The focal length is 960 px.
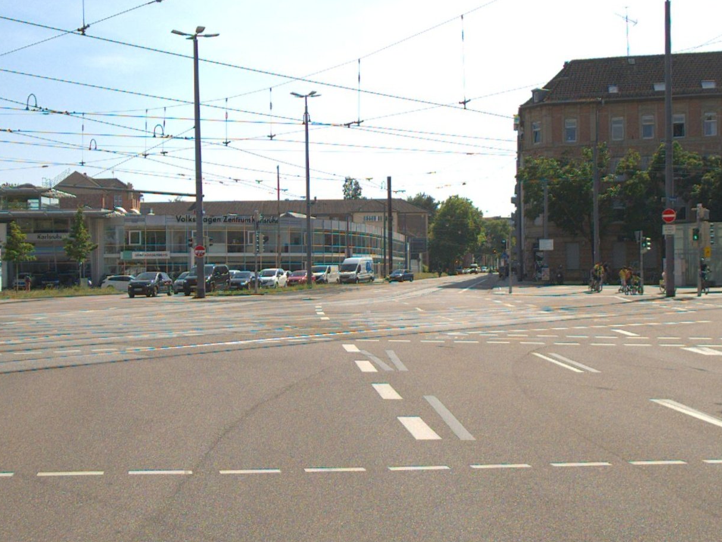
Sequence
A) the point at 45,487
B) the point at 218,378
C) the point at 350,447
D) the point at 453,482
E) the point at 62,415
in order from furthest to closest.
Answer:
the point at 218,378
the point at 62,415
the point at 350,447
the point at 453,482
the point at 45,487

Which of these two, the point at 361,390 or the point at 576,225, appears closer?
the point at 361,390

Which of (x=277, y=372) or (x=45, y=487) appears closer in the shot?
(x=45, y=487)

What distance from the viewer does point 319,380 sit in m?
13.9

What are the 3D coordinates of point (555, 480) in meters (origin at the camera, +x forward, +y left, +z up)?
(7.54, -1.49, -1.54)

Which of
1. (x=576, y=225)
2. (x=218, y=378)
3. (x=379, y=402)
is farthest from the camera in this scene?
(x=576, y=225)

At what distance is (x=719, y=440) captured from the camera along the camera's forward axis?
373 inches

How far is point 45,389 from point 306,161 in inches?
2432

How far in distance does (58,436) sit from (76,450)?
81 cm

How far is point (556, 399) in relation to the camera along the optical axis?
12.2m

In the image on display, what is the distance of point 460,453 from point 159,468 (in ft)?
8.74

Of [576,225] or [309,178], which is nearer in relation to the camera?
[309,178]

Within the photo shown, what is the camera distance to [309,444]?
29.5 feet

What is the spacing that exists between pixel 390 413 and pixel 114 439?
3.27m

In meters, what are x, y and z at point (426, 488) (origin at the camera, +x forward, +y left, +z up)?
(7.15, -0.48, -1.53)

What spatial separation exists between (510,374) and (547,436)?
5.50 metres

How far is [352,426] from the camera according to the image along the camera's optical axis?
32.5 feet

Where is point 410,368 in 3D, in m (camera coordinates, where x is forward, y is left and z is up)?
(15.52, -0.80, -1.49)

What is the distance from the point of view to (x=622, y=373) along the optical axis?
50.2 feet

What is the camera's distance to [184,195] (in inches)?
2038

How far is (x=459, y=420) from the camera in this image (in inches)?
409

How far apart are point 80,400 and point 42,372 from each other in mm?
3149

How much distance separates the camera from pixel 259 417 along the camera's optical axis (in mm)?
10363
